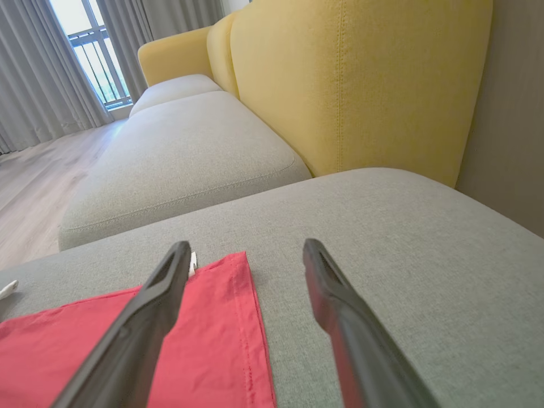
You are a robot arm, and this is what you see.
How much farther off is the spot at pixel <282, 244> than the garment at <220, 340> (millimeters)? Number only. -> 98
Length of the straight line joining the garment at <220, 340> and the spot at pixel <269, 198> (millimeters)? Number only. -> 246
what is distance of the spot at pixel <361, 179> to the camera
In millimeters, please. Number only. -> 433
